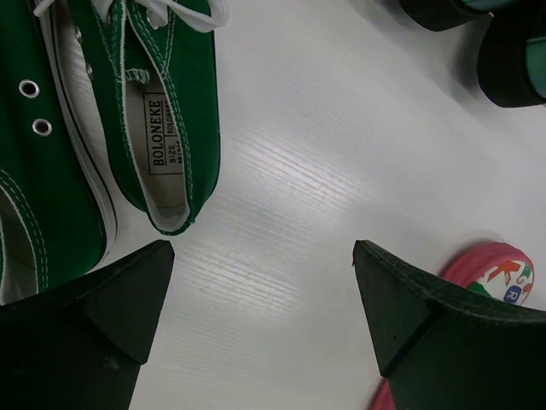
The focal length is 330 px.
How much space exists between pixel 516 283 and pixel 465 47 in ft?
0.800

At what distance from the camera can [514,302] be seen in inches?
14.13

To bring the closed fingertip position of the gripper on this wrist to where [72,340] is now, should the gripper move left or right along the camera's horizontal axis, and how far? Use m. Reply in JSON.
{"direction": "left", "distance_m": 0.042}

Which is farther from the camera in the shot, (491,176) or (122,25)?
(491,176)

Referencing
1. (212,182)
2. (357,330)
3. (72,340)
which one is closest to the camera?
(72,340)

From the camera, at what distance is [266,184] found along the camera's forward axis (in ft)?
0.853

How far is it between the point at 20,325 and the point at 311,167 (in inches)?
9.00

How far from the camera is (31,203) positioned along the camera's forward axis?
0.495 ft

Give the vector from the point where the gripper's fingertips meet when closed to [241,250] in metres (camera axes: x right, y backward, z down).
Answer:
(-0.021, -0.115, 0.016)

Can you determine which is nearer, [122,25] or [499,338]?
[499,338]

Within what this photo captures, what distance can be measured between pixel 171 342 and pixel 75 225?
0.434 ft

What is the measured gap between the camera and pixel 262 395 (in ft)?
0.996

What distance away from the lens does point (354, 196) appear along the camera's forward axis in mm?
290

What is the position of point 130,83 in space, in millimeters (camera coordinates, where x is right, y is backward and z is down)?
(-87, -199, -76)

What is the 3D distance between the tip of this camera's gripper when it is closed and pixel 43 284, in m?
0.104

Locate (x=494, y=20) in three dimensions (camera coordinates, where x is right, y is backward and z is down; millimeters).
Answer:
(171, -258, -147)

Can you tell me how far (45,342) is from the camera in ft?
0.225

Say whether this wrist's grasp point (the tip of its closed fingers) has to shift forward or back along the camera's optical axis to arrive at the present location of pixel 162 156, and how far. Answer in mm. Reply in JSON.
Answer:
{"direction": "forward", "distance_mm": 65}

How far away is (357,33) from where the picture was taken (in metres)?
0.258

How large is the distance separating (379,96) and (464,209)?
0.512ft

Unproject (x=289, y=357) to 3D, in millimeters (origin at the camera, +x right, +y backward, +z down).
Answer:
(13, -305, 135)

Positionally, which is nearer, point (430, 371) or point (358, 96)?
point (430, 371)

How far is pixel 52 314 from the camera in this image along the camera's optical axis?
0.071 meters

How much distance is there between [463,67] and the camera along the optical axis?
0.300m

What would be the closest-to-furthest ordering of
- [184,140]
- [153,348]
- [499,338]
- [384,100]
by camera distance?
[499,338], [184,140], [153,348], [384,100]

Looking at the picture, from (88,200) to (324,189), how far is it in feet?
0.569

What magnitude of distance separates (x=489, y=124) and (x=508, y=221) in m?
0.116
